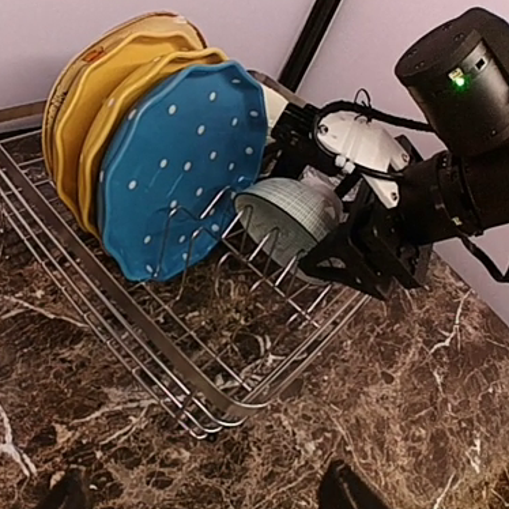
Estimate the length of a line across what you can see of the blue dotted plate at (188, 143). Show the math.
Real span: about 18.8 cm
Edge pixels: (121, 268), (238, 63)
Span in pixels = sqrt((238 - 121)^2 + (268 - 63)^2) = 236 px
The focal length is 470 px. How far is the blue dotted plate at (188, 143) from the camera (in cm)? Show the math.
Depth = focal length * real span / span in pixels = 470 * 18.8 / 236 = 37.4 cm
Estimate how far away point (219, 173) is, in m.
0.434
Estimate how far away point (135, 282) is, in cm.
42.3
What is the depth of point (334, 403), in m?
0.396
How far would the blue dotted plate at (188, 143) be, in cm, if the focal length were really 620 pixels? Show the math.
Depth = focal length * real span / span in pixels = 620 * 18.8 / 236 = 49.4 cm
